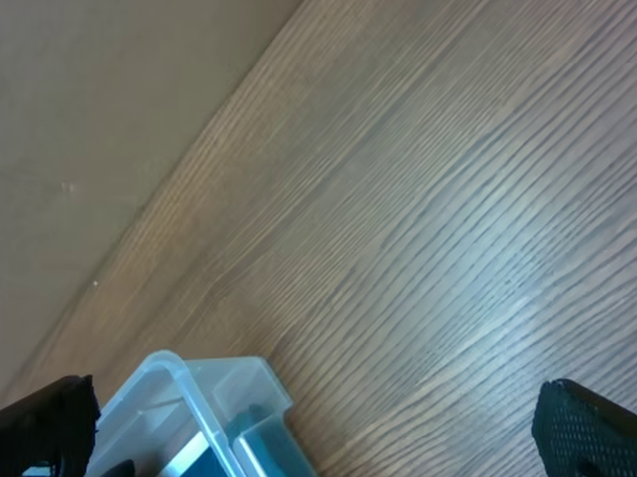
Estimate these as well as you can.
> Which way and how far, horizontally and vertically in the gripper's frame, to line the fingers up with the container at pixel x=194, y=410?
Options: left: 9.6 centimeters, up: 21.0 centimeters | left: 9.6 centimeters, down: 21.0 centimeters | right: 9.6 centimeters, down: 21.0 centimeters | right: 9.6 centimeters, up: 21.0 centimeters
left: 9.6 centimeters, down: 21.0 centimeters
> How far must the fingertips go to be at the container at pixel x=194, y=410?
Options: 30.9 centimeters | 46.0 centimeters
30.9 centimeters
